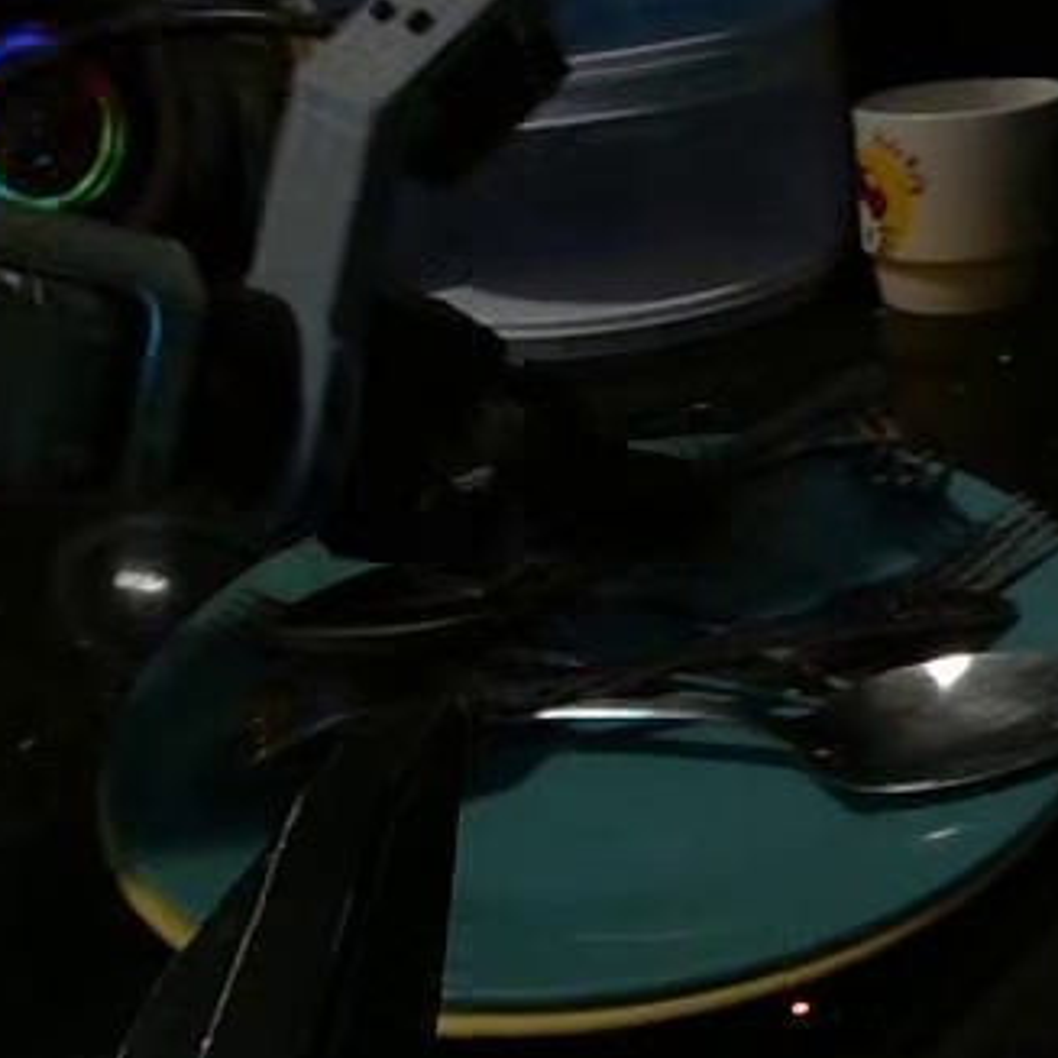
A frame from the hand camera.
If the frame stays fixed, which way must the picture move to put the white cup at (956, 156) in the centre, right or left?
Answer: left
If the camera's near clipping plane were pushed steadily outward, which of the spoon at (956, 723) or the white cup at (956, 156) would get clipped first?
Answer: the spoon
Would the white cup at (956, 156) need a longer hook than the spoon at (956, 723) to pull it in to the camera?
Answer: yes
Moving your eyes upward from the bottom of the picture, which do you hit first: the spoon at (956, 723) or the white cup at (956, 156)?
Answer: the spoon
